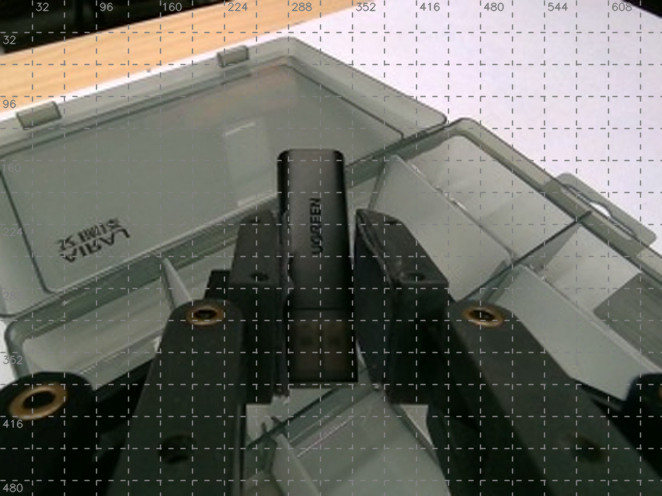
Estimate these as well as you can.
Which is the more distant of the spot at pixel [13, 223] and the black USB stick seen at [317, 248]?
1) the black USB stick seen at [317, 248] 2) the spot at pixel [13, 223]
2

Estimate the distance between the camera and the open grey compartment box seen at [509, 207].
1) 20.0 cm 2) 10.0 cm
1

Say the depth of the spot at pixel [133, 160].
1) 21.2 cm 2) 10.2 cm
1

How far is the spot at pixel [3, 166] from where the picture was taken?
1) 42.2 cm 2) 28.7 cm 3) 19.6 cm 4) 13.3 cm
3

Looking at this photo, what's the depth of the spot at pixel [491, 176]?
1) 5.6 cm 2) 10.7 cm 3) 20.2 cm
3

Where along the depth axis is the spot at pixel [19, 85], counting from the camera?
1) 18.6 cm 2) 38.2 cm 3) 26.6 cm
3

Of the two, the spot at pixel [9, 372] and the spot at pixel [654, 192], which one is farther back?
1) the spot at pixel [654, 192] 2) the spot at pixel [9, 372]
1

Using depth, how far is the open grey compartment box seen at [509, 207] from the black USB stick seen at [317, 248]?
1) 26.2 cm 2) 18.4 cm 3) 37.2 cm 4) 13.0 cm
4

